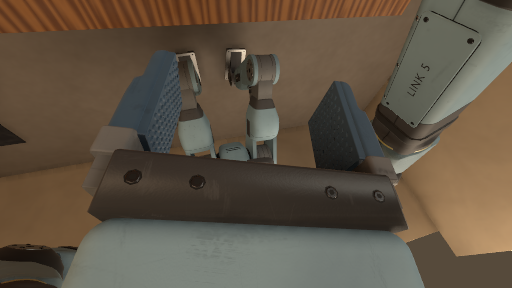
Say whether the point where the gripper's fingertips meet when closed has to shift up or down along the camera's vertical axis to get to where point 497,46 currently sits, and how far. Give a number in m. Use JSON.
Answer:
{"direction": "up", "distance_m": 0.033}

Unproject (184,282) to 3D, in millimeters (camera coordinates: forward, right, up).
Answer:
(48, -16, -32)

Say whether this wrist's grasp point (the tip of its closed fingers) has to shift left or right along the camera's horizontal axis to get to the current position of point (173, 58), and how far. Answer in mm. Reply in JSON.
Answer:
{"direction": "left", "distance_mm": 38}

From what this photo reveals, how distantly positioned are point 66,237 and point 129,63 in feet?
4.314

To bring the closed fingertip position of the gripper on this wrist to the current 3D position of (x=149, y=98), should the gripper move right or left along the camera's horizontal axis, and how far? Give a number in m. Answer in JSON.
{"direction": "left", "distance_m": 0.042}

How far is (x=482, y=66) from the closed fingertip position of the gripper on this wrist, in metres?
0.169

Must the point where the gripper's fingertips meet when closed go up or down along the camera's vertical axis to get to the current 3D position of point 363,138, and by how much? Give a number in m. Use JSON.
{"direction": "down", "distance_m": 0.028}

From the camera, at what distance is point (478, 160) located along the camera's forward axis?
4.723ft

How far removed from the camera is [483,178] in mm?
1431

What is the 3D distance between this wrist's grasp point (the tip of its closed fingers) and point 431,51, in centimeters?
15.8

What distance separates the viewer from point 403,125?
25.0 centimetres

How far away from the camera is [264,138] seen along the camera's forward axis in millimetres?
1007

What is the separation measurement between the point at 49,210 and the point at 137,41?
1.462 metres

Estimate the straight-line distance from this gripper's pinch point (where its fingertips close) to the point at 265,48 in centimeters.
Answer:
136.2

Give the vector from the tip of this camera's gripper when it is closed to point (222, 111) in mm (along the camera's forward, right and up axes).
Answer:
(1613, -275, 238)

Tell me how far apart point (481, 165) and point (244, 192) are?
2.057 meters

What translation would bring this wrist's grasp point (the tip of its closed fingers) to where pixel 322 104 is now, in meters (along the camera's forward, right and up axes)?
(0.002, 0.043, -0.006)

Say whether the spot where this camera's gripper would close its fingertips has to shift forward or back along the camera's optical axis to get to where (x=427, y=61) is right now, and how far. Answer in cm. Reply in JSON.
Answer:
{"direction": "forward", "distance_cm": 5.2}

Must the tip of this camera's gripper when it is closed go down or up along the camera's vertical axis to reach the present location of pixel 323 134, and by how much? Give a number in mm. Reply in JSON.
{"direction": "down", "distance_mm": 25}

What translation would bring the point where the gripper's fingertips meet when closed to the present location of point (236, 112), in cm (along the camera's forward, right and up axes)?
(167.2, -16.5, 23.8)
